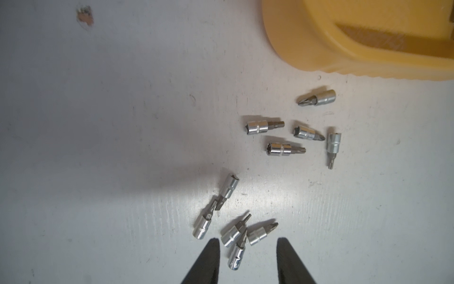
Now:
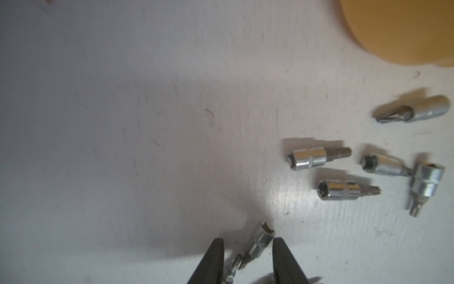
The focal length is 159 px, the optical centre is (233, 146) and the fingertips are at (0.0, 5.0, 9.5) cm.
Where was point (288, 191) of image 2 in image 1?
[247, 152]
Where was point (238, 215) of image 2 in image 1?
[214, 170]
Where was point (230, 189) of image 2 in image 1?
[207, 150]
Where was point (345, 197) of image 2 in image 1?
[281, 153]
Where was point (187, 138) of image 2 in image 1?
[177, 114]
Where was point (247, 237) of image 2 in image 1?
[220, 187]
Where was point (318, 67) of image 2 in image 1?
[260, 71]
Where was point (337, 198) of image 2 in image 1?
[276, 154]
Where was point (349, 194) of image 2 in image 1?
[284, 151]
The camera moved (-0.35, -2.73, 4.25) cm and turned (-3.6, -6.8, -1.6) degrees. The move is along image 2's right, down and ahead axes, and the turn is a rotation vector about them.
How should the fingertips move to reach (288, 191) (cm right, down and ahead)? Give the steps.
In image 1: (247, 152)
Lens distortion: small
Corrected for the turn = (247, 152) rotated by (3.6, 6.8, 1.6) degrees = (266, 143)
Parallax in y = 143 − 191 = -48 px
Pixels from centre = 143 − 146 = -3 px
Depth = (focal length × move down − pixels from centre × move ahead) ÷ parallax = (159 × (-2.73) − (-3) × 4.25) ÷ (-48) = (-434.07 − (-12.75)) ÷ (-48) = -421.32 ÷ (-48) = 8.8 cm
Right of the camera ≈ 3.0 cm
Down from the camera ≈ 2.3 cm
Offset = (right, down, depth) − fingertips = (3.0, 2.3, 8.8) − (0.0, 5.0, 9.5) = (3.0, -2.7, -0.7) cm
Would closing now pinch that exact spot? no
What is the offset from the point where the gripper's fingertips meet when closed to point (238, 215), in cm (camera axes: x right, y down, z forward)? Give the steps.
In image 1: (214, 170)
Lens distortion: small
Corrected for the turn = (214, 170) rotated by (3.6, 6.8, 1.6) degrees = (233, 159)
Parallax in y = 159 − 215 = -56 px
Pixels from centre = 159 − 146 = 13 px
Depth = (focal length × move down − pixels from centre × move ahead) ÷ parallax = (159 × (-2.73) − 13 × 4.25) ÷ (-56) = (-434.07 − 55.25) ÷ (-56) = -489.32 ÷ (-56) = 8.7 cm
Right of the camera ≈ 0.3 cm
Down from the camera ≈ 3.6 cm
Offset = (right, down, depth) − fingertips = (0.3, 3.6, 8.7) − (0.0, 5.0, 9.5) = (0.3, -1.4, -0.8) cm
Would closing now pinch that exact spot? maybe
